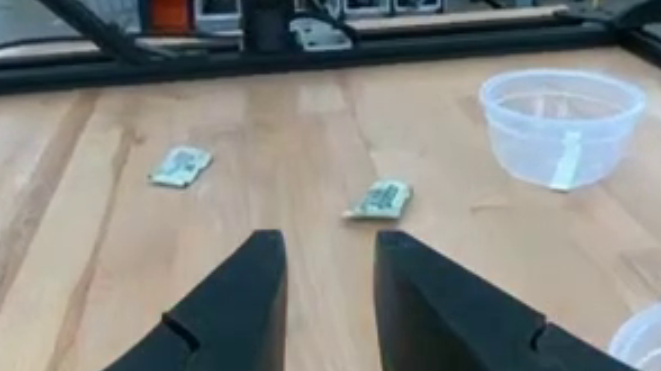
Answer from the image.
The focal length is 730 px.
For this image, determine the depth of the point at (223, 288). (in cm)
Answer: 8.4 cm
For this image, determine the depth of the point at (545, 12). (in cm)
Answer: 84.8 cm
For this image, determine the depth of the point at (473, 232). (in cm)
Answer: 45.9 cm
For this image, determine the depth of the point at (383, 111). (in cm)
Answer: 64.4 cm
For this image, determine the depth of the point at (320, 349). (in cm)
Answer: 36.0 cm
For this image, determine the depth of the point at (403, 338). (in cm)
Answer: 9.3 cm
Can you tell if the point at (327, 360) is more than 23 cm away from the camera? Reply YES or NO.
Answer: YES
